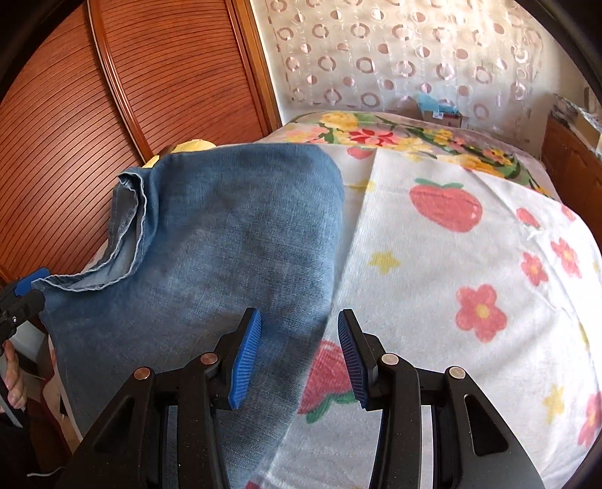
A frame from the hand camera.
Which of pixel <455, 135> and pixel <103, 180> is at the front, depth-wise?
pixel <103, 180>

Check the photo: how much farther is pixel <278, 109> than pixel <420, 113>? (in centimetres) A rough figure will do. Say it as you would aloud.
fifty-five centimetres

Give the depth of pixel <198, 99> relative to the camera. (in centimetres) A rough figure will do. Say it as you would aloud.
seventy-five centimetres

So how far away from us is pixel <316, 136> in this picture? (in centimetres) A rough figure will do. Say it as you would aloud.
one hundred five centimetres

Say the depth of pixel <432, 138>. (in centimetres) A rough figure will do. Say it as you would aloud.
ninety-two centimetres

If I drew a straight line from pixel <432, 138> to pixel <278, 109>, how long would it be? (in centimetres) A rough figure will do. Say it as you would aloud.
one hundred sixty centimetres

